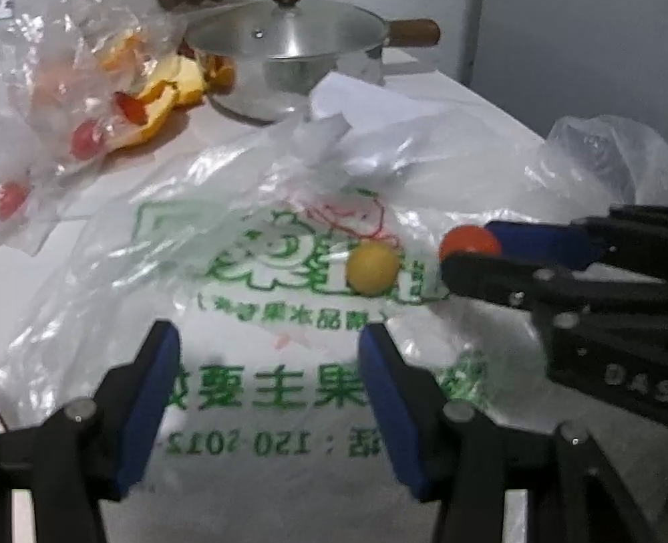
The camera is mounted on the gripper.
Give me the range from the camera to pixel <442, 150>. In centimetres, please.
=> 17.6 centimetres
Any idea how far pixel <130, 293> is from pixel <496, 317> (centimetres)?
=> 17.8 centimetres
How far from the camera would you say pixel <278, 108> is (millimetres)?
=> 289 millimetres
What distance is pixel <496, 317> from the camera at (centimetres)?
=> 19.3 centimetres
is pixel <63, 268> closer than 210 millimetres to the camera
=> Yep
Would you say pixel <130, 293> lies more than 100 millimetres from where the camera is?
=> Yep
